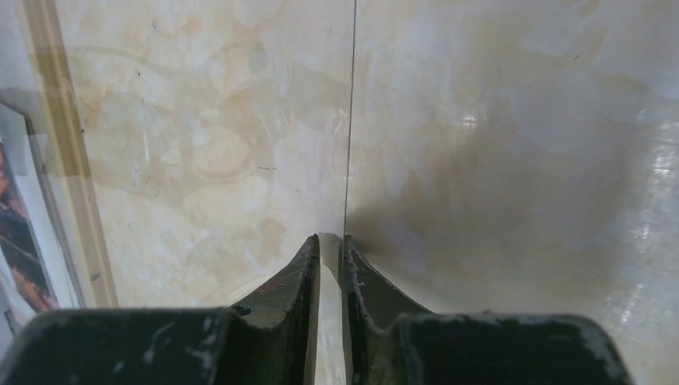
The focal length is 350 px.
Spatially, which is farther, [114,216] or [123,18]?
[114,216]

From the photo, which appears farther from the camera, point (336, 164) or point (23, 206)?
point (23, 206)

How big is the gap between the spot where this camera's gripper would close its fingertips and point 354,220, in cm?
1.4

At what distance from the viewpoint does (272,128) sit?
156 mm

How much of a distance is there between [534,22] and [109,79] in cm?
24.2

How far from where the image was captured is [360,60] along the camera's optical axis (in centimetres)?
12.4

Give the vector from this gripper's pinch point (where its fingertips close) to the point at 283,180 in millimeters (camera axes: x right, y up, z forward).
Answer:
(-23, 27, 13)

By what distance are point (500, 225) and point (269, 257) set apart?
11.7 centimetres

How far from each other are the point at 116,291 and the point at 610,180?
0.384 m

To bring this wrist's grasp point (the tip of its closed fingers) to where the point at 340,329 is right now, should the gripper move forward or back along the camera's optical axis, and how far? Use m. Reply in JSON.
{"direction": "forward", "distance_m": 0.021}

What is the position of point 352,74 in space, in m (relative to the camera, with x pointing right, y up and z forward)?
(0.005, 0.044, 0.127)

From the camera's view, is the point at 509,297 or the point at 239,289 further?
the point at 239,289

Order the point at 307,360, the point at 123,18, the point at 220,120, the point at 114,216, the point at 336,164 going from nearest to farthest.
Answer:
the point at 307,360, the point at 336,164, the point at 220,120, the point at 123,18, the point at 114,216

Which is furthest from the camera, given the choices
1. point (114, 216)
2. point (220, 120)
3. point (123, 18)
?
point (114, 216)

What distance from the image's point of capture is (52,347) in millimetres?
31

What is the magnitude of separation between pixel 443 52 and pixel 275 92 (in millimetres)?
74

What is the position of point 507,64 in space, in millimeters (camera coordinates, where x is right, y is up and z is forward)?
(48, 38, 99)

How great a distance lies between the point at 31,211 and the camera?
0.390 m

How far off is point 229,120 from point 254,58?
0.035m

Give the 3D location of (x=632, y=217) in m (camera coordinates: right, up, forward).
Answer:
(0.080, -0.006, 0.093)

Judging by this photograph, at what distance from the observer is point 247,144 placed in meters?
0.169

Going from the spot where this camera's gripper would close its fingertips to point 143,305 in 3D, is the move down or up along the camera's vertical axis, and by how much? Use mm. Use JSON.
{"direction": "down", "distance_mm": 75}

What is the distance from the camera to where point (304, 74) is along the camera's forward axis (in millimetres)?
138

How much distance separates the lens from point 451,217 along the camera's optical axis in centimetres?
12.2

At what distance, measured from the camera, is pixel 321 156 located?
0.146 metres

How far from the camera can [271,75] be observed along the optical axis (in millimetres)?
148

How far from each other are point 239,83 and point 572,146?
0.439ft
